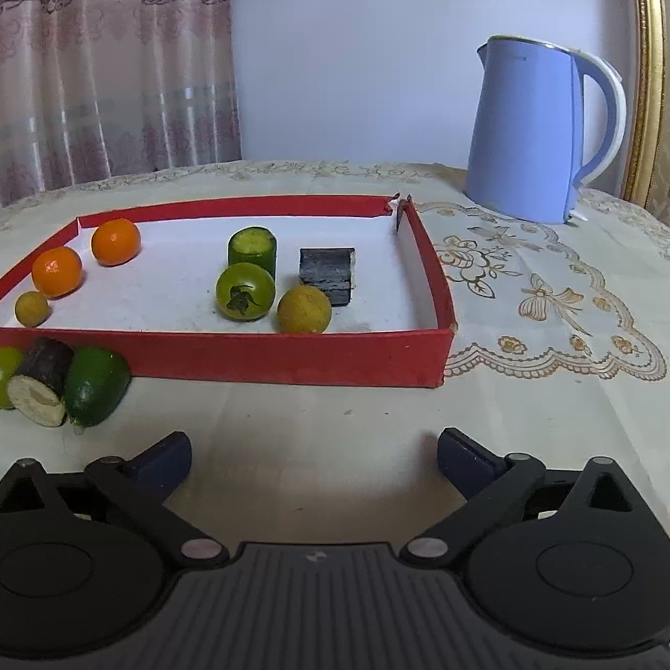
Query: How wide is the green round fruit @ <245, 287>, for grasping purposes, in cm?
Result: 3cm.
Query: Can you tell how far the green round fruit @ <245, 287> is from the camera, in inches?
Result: 8in.
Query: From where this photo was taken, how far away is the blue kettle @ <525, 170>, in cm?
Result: 37cm.
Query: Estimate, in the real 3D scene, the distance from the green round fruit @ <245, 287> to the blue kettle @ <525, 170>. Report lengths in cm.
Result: 37cm.
